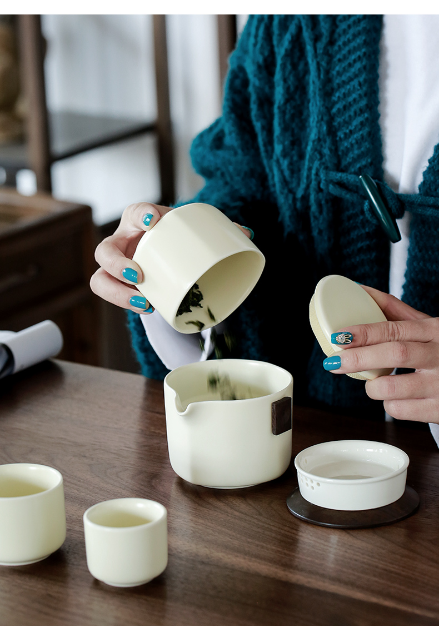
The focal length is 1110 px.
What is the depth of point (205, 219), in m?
0.82
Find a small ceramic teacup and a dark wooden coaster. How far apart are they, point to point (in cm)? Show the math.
Small ceramic teacup: at (197, 267), depth ≈ 80.0 cm
Dark wooden coaster: at (356, 516), depth ≈ 77.1 cm
Gap across the image ≈ 20.6 cm
Depth gap = 80.0 − 77.1 = 2.9 cm
Total distance = √(gap across the image² + depth gap²) = √(20.6² + 2.9²) = 20.8 cm
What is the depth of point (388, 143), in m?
1.01
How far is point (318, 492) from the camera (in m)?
0.77
